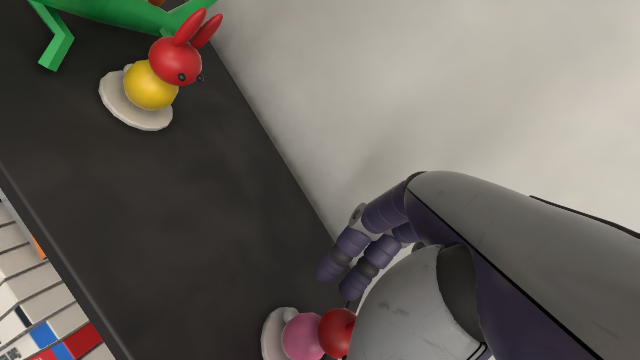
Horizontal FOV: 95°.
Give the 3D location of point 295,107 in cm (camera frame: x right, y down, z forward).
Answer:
(-2.3, -6.9, 27.9)

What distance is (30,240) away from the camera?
170 mm

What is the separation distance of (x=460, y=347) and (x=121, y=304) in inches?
5.29

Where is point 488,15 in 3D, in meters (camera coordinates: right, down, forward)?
(0.118, -0.115, 0.205)

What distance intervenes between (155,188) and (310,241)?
13.5cm

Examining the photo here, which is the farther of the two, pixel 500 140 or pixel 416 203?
pixel 500 140

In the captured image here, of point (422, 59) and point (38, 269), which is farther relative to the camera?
point (422, 59)

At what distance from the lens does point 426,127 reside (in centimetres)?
24.1

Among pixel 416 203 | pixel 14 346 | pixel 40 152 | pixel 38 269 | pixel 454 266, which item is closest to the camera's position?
pixel 454 266

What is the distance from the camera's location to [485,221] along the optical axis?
2.95 inches

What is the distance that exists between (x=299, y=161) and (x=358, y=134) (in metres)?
0.067

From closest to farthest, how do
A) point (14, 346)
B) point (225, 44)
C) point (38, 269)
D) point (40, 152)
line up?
point (40, 152)
point (38, 269)
point (14, 346)
point (225, 44)

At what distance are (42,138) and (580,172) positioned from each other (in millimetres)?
323

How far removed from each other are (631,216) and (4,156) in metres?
0.361

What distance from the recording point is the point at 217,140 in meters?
0.224

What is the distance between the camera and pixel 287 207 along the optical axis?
255mm

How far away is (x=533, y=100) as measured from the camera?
209 millimetres

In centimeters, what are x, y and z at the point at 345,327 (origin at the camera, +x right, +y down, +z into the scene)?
(1.4, 7.8, 15.6)

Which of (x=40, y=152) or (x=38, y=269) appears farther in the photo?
(x=38, y=269)

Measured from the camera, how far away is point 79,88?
0.519 feet

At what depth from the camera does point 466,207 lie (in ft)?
0.277

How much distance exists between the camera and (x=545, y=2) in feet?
0.631

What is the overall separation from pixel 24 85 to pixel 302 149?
0.194 meters
